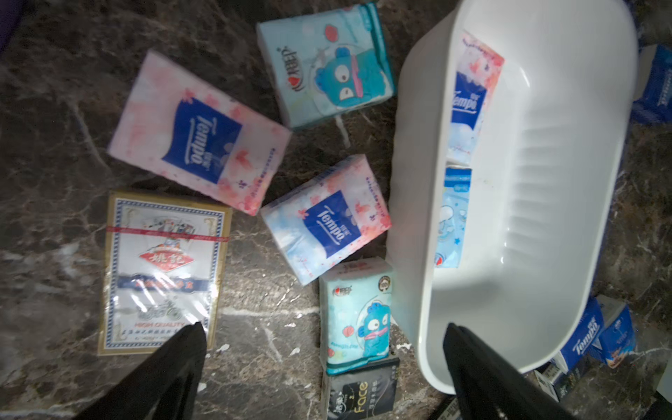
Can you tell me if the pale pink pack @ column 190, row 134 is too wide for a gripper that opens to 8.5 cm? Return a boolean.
false
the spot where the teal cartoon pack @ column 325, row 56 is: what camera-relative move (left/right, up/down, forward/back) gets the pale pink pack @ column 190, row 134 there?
6.7 cm to the right / 4.5 cm up / 1.5 cm forward
